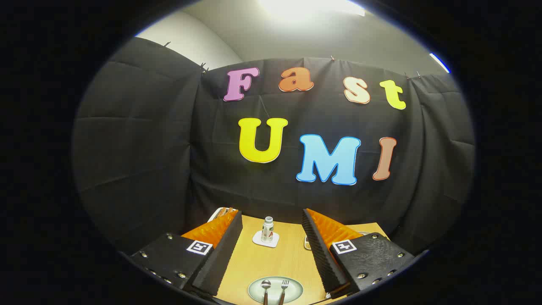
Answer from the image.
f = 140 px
The z-distance from the camera to point (277, 119) is 20 in.
The camera's distance to point (202, 114) is greater than its distance to point (347, 79) by 6 in.
Point (255, 121) lies at roughly 20 in from the camera.
Point (249, 123) appears at a camera distance of 21 in.
